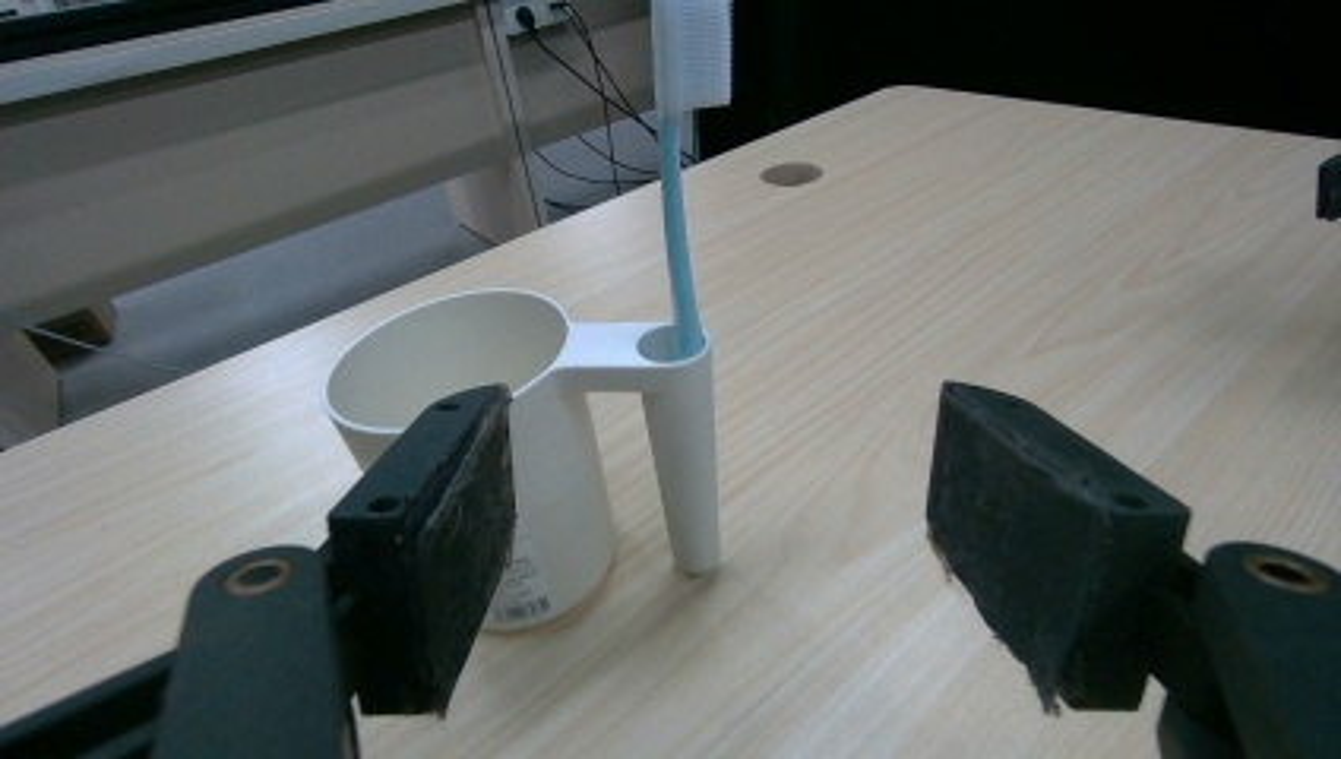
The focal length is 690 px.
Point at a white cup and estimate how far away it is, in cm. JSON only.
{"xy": [475, 339], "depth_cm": 23.8}
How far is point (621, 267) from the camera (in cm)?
44.6
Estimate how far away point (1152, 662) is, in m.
0.067
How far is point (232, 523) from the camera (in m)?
0.293
